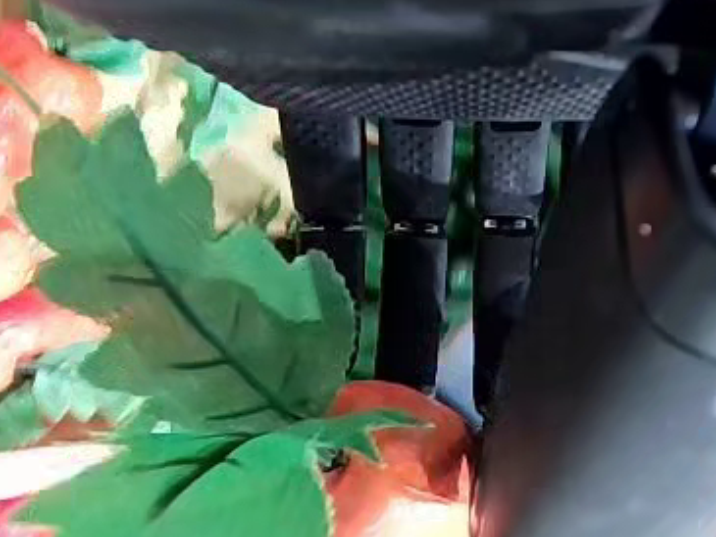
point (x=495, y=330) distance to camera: 0.132 m
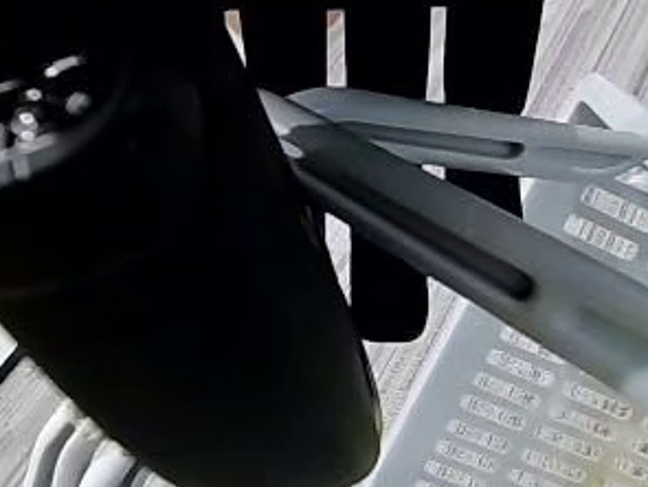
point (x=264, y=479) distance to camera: 0.086 m
